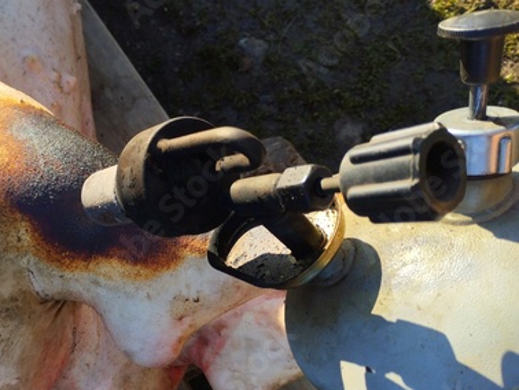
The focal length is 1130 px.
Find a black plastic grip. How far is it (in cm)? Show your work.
Location: (405, 175)
Opposite edges: (341, 187), (464, 164)
Apparent size = √((464 − 341)² + (187 − 164)²) = 125 px
True size ≈ 4.5 cm
Depth = focal length × true size / apparent size = 1130 × 4.5 / 125 = 40.7 cm
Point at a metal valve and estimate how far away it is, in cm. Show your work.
Location: (271, 202)
Opposite edges: (81, 197), (463, 188)
Apparent size = √((463 − 81)² + (197 − 188)²) = 382 px
True size ≈ 15.4 cm
Depth = focal length × true size / apparent size = 1130 × 15.4 / 382 = 45.6 cm
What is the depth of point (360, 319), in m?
0.480
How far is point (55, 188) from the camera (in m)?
0.632
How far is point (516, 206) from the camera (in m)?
0.479
